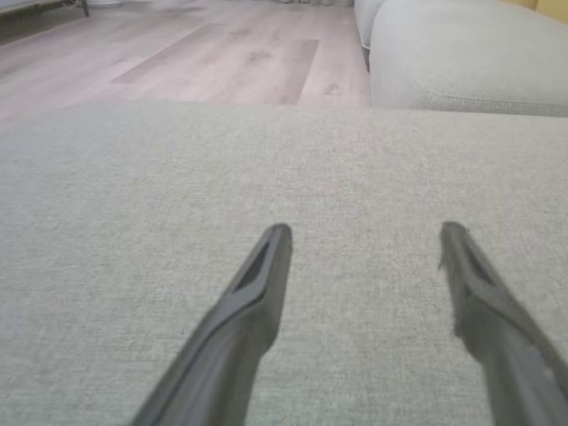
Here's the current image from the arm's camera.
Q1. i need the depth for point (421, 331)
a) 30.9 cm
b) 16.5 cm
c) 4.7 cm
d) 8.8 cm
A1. b

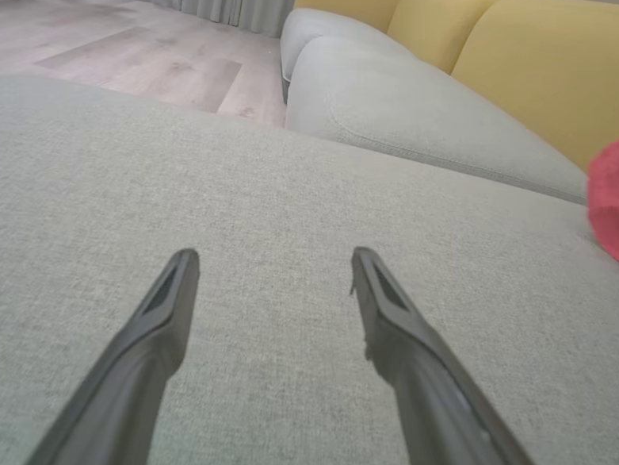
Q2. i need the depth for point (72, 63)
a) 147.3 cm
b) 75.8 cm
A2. a

